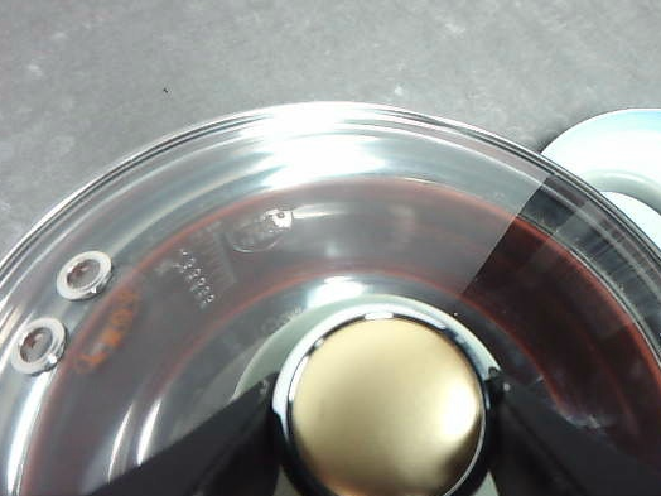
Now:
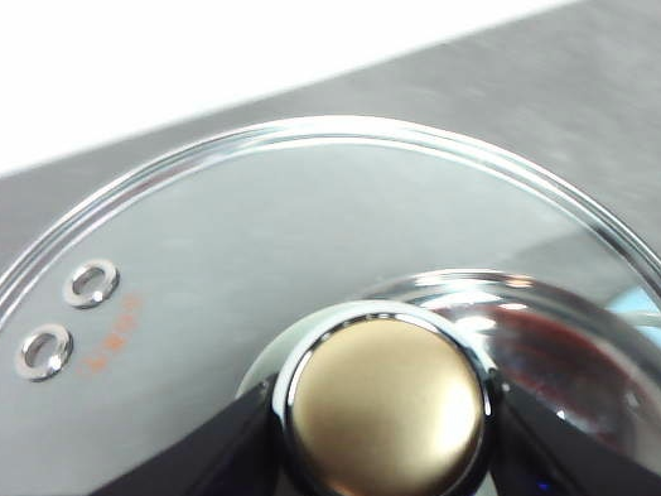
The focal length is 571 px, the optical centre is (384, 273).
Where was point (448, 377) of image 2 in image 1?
moved
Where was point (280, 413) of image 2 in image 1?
moved
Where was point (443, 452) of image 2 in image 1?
moved
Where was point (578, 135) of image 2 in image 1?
out of view
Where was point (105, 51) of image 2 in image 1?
out of view
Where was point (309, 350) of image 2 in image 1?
moved
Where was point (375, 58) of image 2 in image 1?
out of view
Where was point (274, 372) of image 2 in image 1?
moved
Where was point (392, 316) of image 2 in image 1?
moved
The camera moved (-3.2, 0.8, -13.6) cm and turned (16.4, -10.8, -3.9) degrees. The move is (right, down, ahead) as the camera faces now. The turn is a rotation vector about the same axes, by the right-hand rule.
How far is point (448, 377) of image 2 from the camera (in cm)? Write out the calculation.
Same point in image 1: it moved, so can't triangulate
Depth by eye ~ 11.0 cm
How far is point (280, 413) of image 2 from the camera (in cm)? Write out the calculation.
Same point in image 1: it moved, so can't triangulate
Depth by eye ~ 11.3 cm
